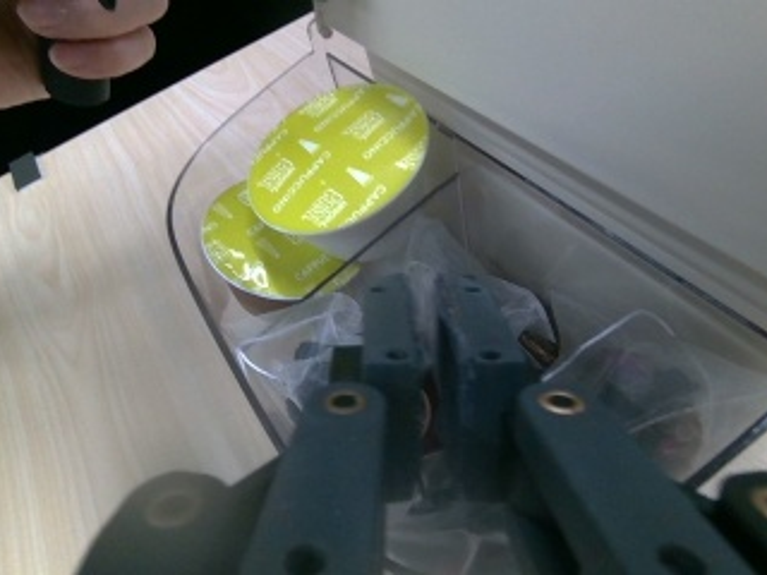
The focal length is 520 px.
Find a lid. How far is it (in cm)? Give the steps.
Position in the image: (343, 152)
Edge pixels: (262, 219), (414, 98)
Apparent size = √((414 - 262)² + (219 - 98)²) = 194 px
Real size ≈ 5.3 cm
Depth = focal length · real size / apparent size = 520 · 5.3 / 194 = 14.2 cm
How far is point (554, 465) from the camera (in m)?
0.062
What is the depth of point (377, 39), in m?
0.141
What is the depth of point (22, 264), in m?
0.337
